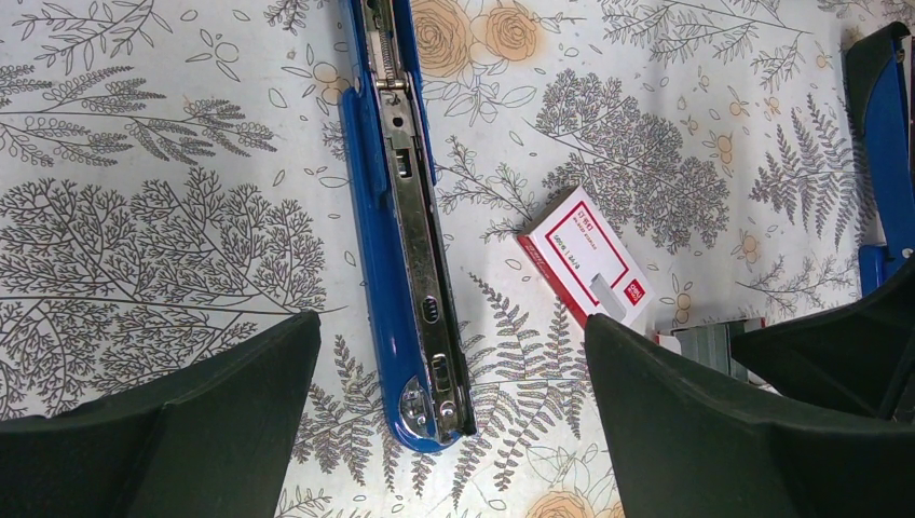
[request] Which direction and how far sideways to align the fingertips with the cloth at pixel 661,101?
[reply] right 11.2 cm
[request] Determine the axial distance between the fingertips and the box at pixel 573,247.
[reply] 6.1 cm
[request] Check whether the blue stapler at pixel 424,375 sits less than 1.6 cm away from the jaw tips.
[reply] nope
[request] Is the box at pixel 573,247 located on the left relative to the gripper in this image?
[reply] nope
